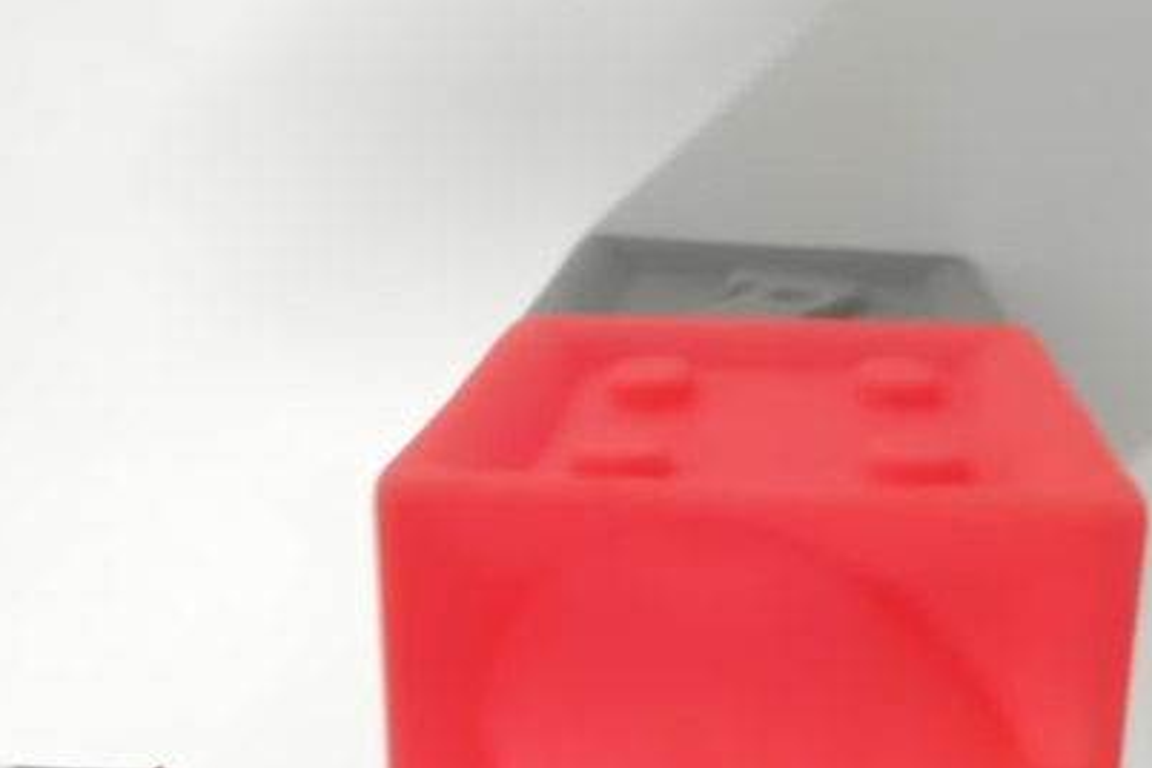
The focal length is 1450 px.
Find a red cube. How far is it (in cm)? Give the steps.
Pixel: (763, 600)
Edge pixels: (391, 716), (1121, 716)
Size in the image = 1121 - 391 = 730 px
Physical size ≈ 5.3 cm
Depth = focal length · physical size / size in the image = 1450 · 5.3 / 730 = 10.5 cm
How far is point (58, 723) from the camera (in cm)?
22.3
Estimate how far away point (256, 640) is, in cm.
21.9
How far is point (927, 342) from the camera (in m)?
0.149
